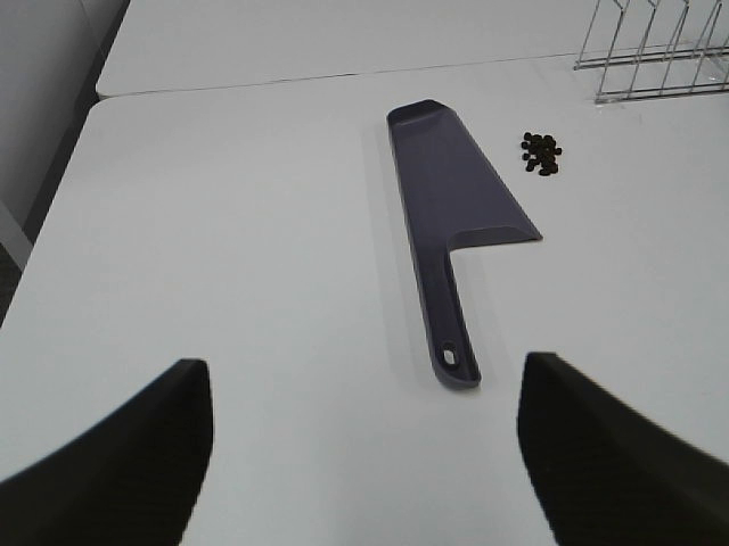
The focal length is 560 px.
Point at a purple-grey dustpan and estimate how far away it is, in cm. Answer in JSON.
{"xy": [450, 199], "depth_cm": 51.7}
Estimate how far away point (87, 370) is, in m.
0.42
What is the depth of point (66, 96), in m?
0.74
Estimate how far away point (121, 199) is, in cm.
54.4
